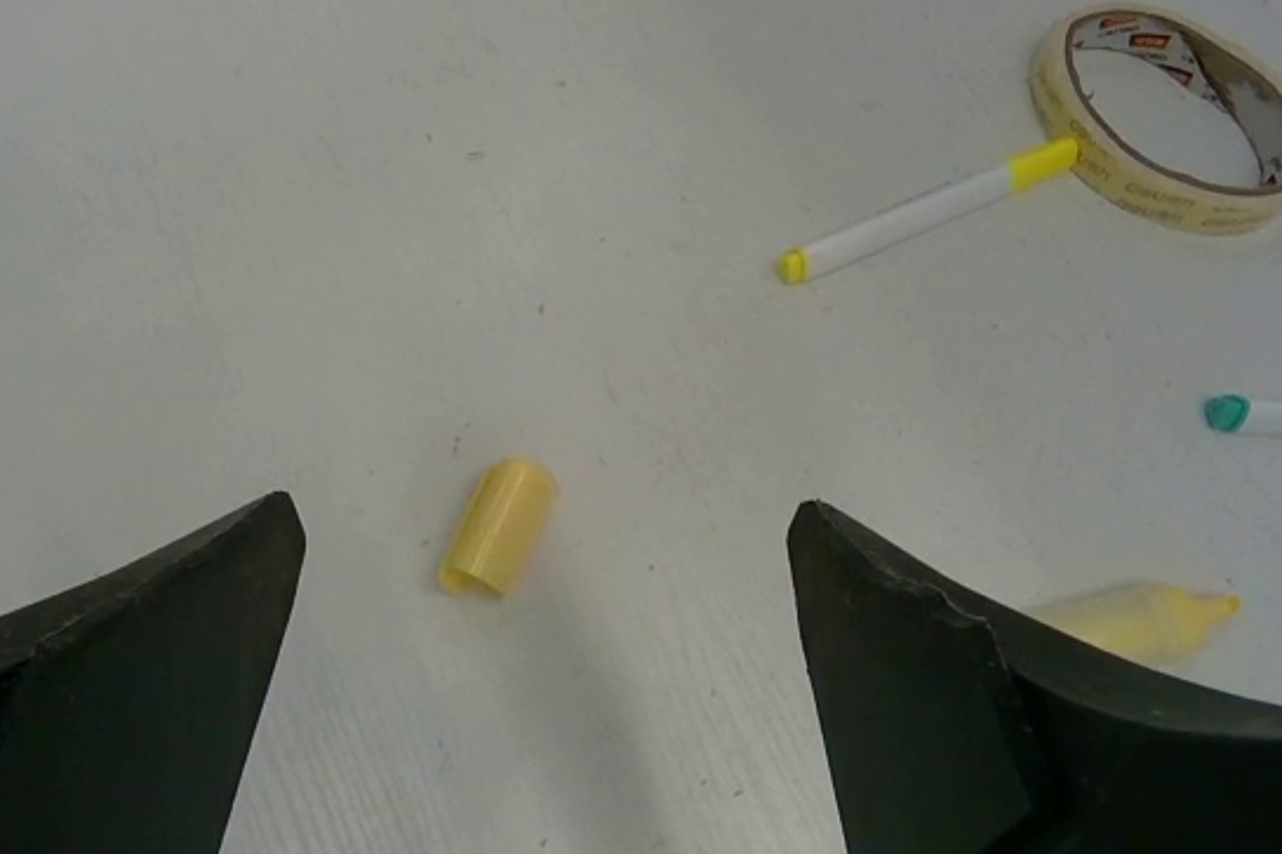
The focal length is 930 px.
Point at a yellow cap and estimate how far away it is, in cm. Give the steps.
Position in the image: (511, 506)
Edge pixels: (474, 587), (530, 462)
Apparent size = √((530 − 474)² + (587 − 462)²) = 137 px
Actual size ≈ 4.1 cm
Distance = focal length × actual size ÷ apparent size = 930 × 4.1 ÷ 137 = 27.8 cm
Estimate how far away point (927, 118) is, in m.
0.349
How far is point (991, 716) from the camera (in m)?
0.079
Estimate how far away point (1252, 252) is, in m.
0.333
